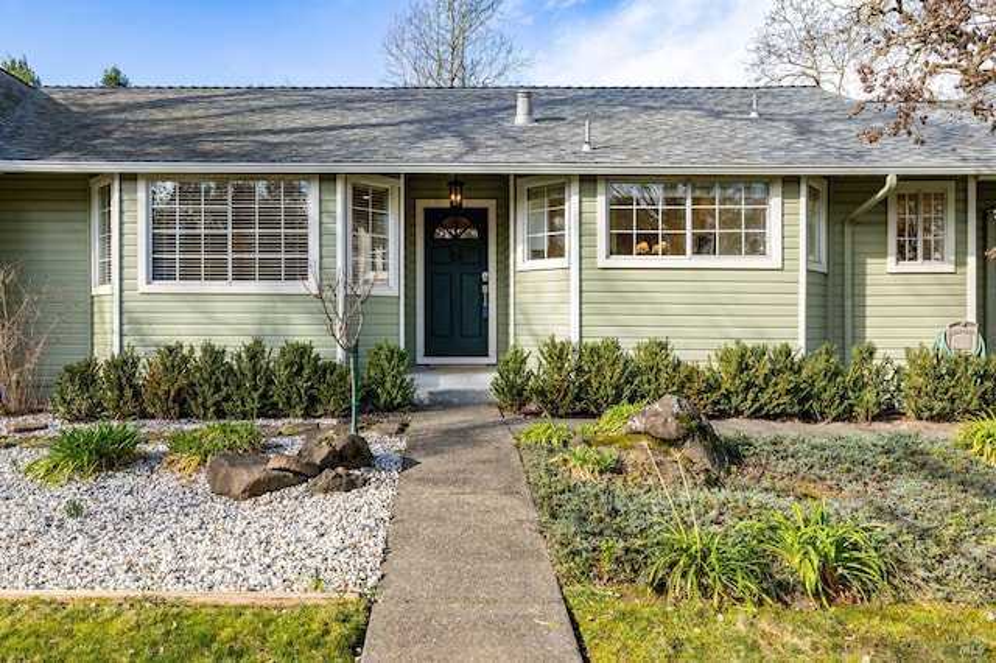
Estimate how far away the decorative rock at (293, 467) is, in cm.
451.6
